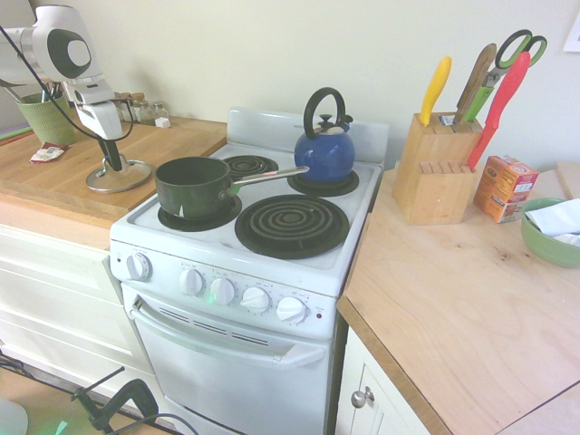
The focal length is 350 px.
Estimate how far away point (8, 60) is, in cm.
62.3
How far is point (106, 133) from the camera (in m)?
0.75
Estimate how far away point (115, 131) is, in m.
0.76
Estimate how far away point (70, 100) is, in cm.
75.7
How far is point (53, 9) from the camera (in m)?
0.67
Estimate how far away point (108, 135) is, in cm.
75.0
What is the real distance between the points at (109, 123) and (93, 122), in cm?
6.4
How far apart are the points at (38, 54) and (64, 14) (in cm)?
11.8
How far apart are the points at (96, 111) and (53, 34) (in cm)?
14.9
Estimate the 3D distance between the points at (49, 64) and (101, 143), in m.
0.25
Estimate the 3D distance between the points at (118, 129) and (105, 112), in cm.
4.0
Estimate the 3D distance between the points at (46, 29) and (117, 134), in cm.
21.5
